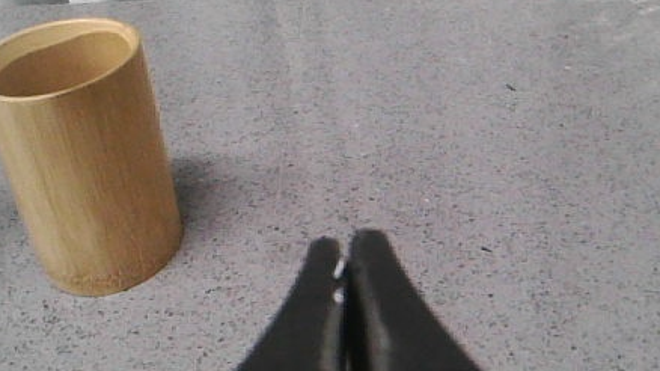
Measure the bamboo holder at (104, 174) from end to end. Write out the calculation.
Real size ≈ 14.8 cm
Endpoints: (46, 23), (109, 293)
Size in pixels = √((109 − 46)² + (293 − 23)²) = 277 px
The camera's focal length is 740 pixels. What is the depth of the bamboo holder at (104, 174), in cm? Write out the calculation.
Depth = focal length × real size / size in pixels = 740 × 14.8 / 277 = 39.5 cm
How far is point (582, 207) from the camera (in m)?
0.442
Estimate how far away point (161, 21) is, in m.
0.683
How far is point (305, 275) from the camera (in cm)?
9.8
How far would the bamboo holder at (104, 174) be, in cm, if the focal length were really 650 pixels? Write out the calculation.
Depth = focal length × real size / size in pixels = 650 × 14.8 / 277 = 34.7 cm
